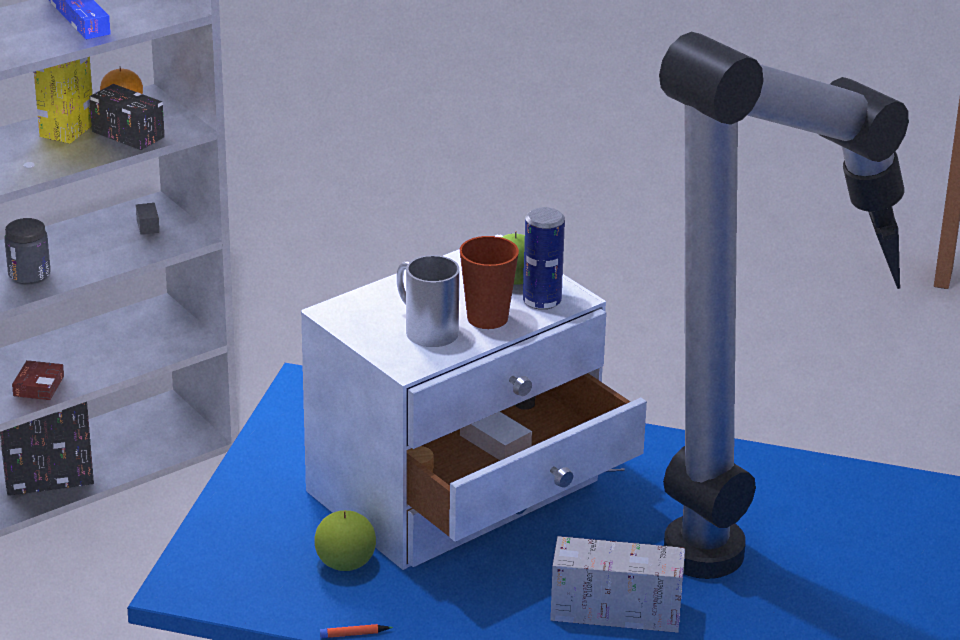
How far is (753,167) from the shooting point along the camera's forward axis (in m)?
5.875

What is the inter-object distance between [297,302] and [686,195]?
2473 millimetres

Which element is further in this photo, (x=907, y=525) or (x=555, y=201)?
(x=555, y=201)

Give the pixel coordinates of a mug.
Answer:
(430, 299)

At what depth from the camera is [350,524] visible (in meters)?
3.182

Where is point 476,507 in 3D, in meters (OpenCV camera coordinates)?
(-0.005, 0.244, 3.102)

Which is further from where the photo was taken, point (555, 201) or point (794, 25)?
point (794, 25)

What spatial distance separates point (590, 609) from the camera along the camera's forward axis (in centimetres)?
311.7

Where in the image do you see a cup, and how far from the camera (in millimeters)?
(488, 279), 3133 millimeters

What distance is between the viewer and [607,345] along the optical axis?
203.53 inches

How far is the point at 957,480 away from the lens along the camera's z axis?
3.420 m

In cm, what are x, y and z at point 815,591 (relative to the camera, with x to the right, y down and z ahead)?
(45.1, 36.5, 319.8)

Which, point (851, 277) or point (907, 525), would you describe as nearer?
point (907, 525)

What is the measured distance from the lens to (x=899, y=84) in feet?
20.612

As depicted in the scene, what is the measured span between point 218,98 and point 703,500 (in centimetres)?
160.3

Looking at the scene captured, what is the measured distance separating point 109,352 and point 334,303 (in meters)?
1.510

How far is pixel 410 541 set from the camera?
319.8 cm

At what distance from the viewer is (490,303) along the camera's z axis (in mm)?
3158

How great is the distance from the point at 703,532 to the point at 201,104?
1.643m
